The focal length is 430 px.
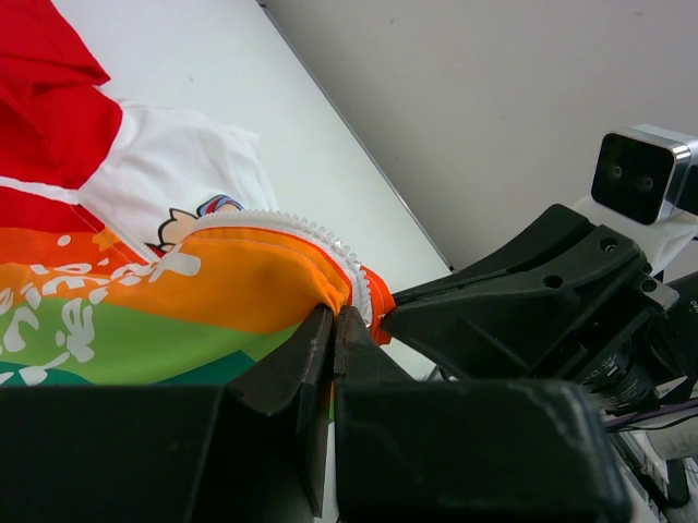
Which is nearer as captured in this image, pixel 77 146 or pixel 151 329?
pixel 151 329

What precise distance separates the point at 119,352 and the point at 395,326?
116 millimetres

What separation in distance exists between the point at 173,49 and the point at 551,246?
1.771 feet

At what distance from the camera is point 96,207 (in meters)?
0.352

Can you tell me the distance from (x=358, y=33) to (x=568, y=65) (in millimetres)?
377

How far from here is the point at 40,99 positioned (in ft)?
1.174

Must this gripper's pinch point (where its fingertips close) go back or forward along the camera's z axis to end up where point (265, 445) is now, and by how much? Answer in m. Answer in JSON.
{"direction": "back", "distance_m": 0.099}

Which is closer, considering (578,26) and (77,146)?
(77,146)

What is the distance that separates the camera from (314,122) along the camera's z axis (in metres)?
0.682

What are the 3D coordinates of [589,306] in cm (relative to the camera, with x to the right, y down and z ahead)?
(11.1, 1.8, 19.7)

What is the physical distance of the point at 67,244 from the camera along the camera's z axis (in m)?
0.324

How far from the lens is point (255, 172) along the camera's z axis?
0.478 m

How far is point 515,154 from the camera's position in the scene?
74.2 centimetres

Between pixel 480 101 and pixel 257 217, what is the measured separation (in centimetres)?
68.6

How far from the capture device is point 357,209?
0.632 m

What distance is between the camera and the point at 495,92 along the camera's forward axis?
719 millimetres

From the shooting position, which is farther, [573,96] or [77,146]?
[573,96]

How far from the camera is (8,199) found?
307 millimetres

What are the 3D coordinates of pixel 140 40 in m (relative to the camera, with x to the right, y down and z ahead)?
(-0.256, -0.274, 0.509)

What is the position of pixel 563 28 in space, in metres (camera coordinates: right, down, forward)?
(0.321, -0.362, 0.639)

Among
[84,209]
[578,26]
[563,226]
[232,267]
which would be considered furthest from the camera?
[578,26]

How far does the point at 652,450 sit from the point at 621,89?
746 millimetres

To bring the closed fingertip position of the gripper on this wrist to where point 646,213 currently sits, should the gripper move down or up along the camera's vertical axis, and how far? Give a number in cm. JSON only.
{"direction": "up", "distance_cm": 4.3}

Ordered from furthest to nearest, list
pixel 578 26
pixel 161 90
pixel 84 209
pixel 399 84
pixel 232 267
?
pixel 399 84, pixel 578 26, pixel 161 90, pixel 84 209, pixel 232 267

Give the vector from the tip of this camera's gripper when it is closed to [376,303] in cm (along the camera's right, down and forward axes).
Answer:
(1.7, -0.1, 3.7)

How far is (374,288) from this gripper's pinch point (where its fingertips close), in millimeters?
38

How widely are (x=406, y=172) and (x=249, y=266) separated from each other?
0.744 metres
